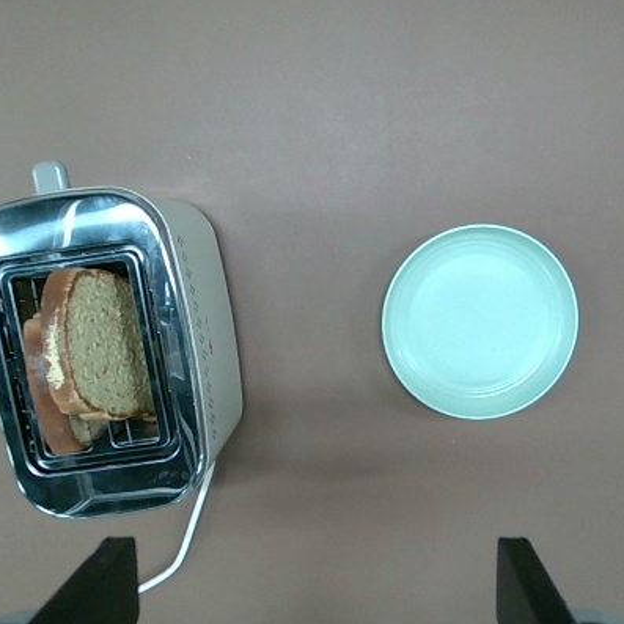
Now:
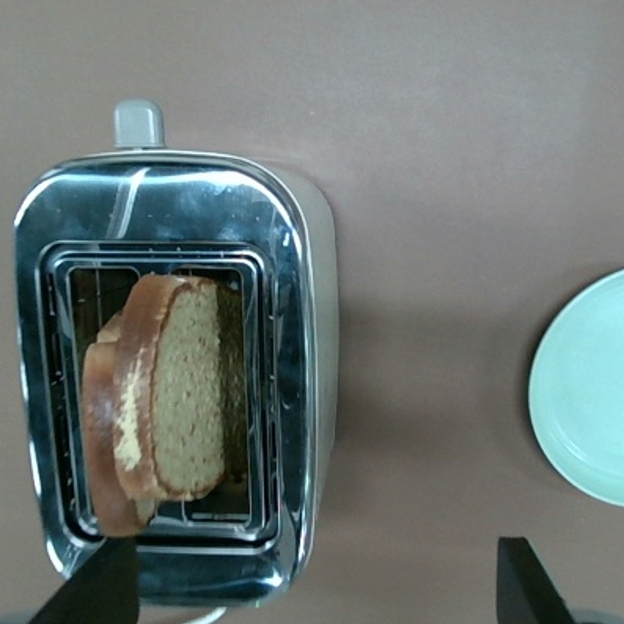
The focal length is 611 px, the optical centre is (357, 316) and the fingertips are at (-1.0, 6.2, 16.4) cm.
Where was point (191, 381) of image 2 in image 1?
[99, 337]
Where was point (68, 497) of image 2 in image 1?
[28, 441]
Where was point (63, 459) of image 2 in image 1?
[22, 414]
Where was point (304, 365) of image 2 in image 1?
[178, 318]
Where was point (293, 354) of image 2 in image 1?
[169, 311]
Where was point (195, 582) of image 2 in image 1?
[127, 490]
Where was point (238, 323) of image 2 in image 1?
[133, 301]
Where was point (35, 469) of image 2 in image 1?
[2, 426]
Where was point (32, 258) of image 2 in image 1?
out of view
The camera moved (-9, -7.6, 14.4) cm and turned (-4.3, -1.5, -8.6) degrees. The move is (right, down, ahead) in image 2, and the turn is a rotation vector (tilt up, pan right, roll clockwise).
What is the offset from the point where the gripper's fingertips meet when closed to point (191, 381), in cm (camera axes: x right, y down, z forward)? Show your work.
Same point in image 1: (99, 337)
Lens distortion: small
Corrected for the turn = (99, 337) rotated by (4.3, 1.5, 8.6) degrees = (120, 254)
Shift in y = 254 - 381 = -127 px
Pixels from centre = 254 - 316 = -62 px
Depth = (focal length · move down - pixels from centre · move ahead) / shift = (611 · (-7.6) - (-62) · 14.4) / (-127) = (-4643.6 - (-892.8)) / (-127) = -3750.8 / (-127) = 29.5 cm
Right of the camera = (x - centre x) · depth / focal length = (191 - 357) · 29.5 / 611 = -8.0 cm
Down from the camera = (y - centre y) · depth / focal length = (381 - 316) · 29.5 / 611 = 3.1 cm
Offset = (right, down, depth) - fingertips = (-8.0, 3.1, 29.5) - (-1.0, 6.2, 16.4) = (-7.0, -3.1, 13.1) cm
If I closed now, would that point be between the fingertips? no
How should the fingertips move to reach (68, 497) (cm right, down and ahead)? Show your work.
Same point in image 1: (28, 441)
Lens distortion: small
Corrected for the turn = (28, 441) rotated by (4.3, 1.5, 8.6) degrees = (40, 345)
Shift in y = 345 - 497 = -152 px
Pixels from centre = 345 - 316 = 29 px
Depth = (focal length · move down - pixels from centre · move ahead) / shift = (611 · (-7.6) - 29 · 14.4) / (-152) = (-4643.6 - 417.6) / (-152) = -5061.2 / (-152) = 33.3 cm
Right of the camera ≈ -15.9 cm
Down from the camera ≈ 9.9 cm
Offset = (right, down, depth) - fingertips = (-15.9, 9.9, 33.3) - (-1.0, 6.2, 16.4) = (-14.9, 3.7, 16.9) cm
If I closed now, would that point be between the fingertips? no
